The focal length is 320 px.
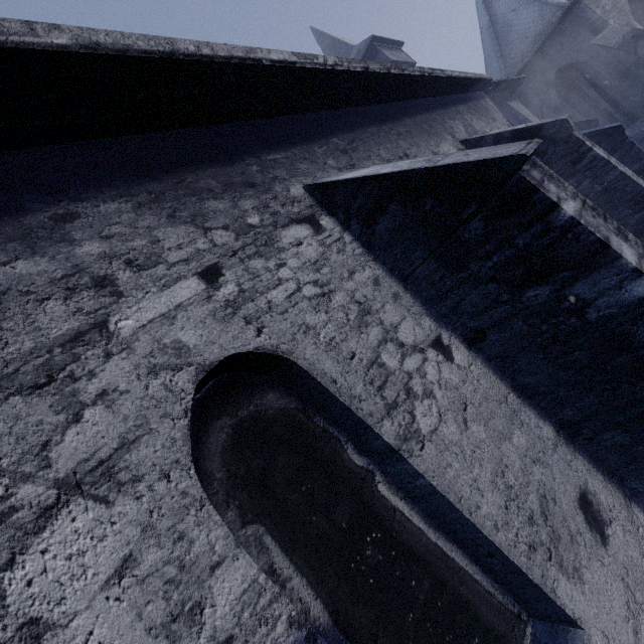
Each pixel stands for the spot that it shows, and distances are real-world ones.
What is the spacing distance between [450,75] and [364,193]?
539 centimetres

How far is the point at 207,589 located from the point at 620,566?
2.81 m

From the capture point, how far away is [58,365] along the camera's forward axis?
146 cm

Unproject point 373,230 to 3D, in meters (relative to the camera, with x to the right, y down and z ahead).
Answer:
(0.45, -0.79, 2.78)

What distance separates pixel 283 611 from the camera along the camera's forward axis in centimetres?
135

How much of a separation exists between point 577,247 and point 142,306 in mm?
2652

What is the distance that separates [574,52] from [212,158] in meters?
16.5

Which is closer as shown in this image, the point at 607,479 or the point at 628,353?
the point at 628,353

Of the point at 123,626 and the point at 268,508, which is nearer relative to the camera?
the point at 123,626

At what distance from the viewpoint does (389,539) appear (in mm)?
2012

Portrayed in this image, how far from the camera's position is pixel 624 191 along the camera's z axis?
489 cm

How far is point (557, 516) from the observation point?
88.7 inches

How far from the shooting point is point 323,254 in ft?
8.63

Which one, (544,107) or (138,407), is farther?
(544,107)

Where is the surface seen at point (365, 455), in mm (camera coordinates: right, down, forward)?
(301, 915, 2211)

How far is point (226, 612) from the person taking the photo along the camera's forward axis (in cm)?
128

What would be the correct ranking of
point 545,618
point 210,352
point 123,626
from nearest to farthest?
point 123,626, point 210,352, point 545,618

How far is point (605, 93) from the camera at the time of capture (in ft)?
40.9

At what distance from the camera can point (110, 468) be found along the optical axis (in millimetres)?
1351

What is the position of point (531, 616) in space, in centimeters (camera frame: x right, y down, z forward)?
(139, 195, 214)

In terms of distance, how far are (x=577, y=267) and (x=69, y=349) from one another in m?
2.95

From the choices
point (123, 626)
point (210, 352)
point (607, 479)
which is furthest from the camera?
point (607, 479)

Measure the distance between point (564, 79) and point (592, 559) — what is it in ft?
57.4
